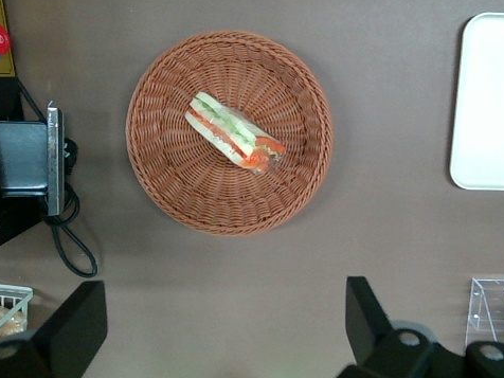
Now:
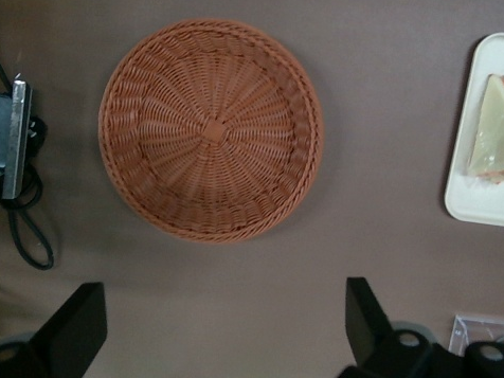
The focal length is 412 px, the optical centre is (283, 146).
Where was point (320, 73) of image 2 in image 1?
[323, 69]
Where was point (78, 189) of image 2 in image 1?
[112, 200]
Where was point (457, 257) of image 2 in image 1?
[468, 224]
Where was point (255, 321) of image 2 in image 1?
[288, 303]
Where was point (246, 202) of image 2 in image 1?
[268, 195]
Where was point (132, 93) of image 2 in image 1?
[153, 107]
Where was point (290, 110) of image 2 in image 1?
[299, 106]
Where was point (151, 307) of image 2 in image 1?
[191, 301]
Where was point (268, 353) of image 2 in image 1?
[303, 331]
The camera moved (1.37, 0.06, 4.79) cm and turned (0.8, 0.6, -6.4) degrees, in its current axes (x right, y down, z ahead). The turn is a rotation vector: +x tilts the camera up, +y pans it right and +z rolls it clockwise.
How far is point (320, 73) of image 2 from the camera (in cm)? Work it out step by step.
Same point in image 1: (323, 69)
Lens distortion: small
With the camera's turn undone = (323, 69) rotated by (-0.8, -0.6, 6.4) degrees = (327, 80)
Shift in x = 327 - 320 = 7 px, too small to triangulate
Estimated depth ≈ 57.0 cm
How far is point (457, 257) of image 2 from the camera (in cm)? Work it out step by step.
Same point in image 1: (468, 224)
Lens distortion: small
With the camera's turn undone = (468, 224) rotated by (-0.8, -0.6, 6.4) degrees = (453, 249)
Shift in y = 249 - 257 = -8 px, too small to triangulate
Estimated depth ≈ 61.0 cm
